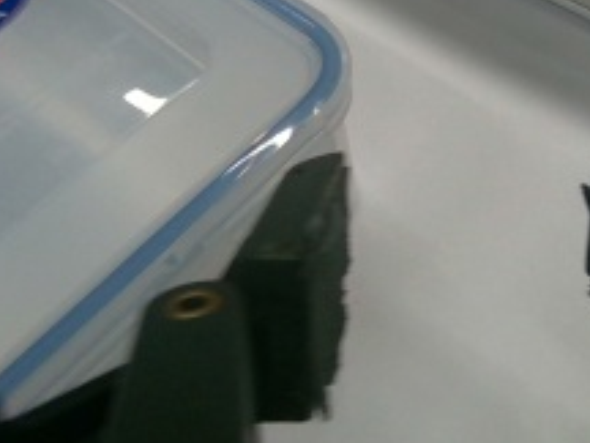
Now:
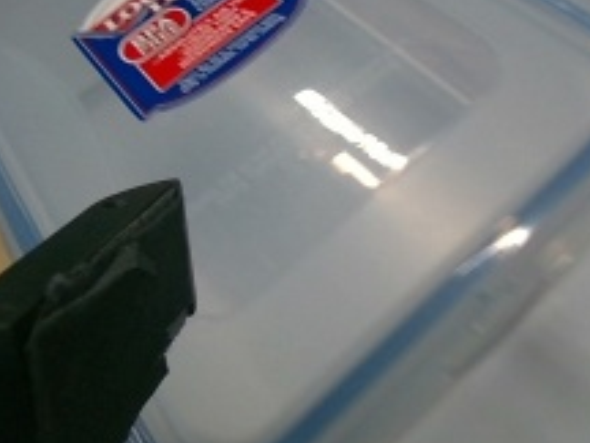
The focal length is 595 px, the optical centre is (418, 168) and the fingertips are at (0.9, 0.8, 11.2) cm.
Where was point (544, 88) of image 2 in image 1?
[249, 74]
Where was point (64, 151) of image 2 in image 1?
out of view
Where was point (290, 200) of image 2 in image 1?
out of view
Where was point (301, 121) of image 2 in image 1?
[14, 113]
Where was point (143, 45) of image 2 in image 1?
out of view
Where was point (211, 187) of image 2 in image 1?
out of view
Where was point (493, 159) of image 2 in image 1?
[195, 139]
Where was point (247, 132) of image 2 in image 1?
out of view
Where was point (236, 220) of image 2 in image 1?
out of view
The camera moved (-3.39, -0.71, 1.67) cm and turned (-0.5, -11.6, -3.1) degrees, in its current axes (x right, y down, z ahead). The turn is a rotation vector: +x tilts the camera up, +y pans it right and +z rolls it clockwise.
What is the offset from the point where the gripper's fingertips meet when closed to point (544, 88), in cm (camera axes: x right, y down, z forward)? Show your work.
In image 1: (249, 74)
Lens distortion: small
Without the rotation = (249, 74) rotated by (0.5, 11.6, 3.1) degrees = (379, 66)
Shift in x = 379 - 544 = -165 px
Pixels from centre = 379 - 418 = -39 px
Depth = (focal length * move right - pixels from centre * move ahead) / shift = (595 * (-3.39) - (-39) * 1.67) / (-165) = (-2017.05 - (-65.13)) / (-165) = -1951.92 / (-165) = 11.8 cm
Right of the camera = (x - centre x) * depth / focal length = (544 - 418) * 11.8 / 595 = 2.5 cm
Down from the camera = (y - centre y) * depth / focal length = (88 - 168) * 11.8 / 595 = -1.6 cm
Offset = (right, down, depth) - fingertips = (2.5, -1.6, 11.8) - (0.9, 0.8, 11.2) = (1.6, -2.4, 0.6) cm
Between the fingers? no
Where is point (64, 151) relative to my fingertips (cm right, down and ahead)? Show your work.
In image 1: out of view, so can't triangulate
Estimated depth ~ 13.2 cm
Right of the camera = (x - centre x) * depth / focal length = (64 - 418) * 13.2 / 595 = -7.9 cm
Down from the camera = (y - centre y) * depth / focal length = (151 - 168) * 13.2 / 595 = -0.4 cm
Offset = (right, down, depth) - fingertips = (-7.9, -0.4, 13.2) - (0.9, 0.8, 11.2) = (-8.8, -1.2, 2.0) cm
Between the fingers? no
